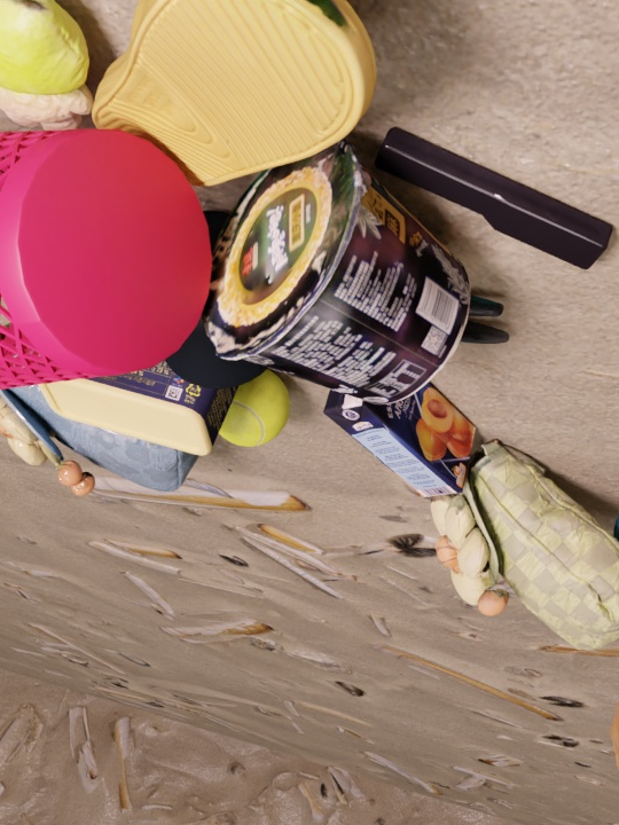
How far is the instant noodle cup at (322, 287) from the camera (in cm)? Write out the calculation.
Opposite edges: (212, 281), (469, 282)
Real size ≈ 14.9 cm
Size in pixels = √((469 - 212)² + (282 - 281)²) = 257 px
Focal length ≈ 1050 px
Distance = focal length · real size / size in pixels = 1050 · 14.9 / 257 = 60.9 cm
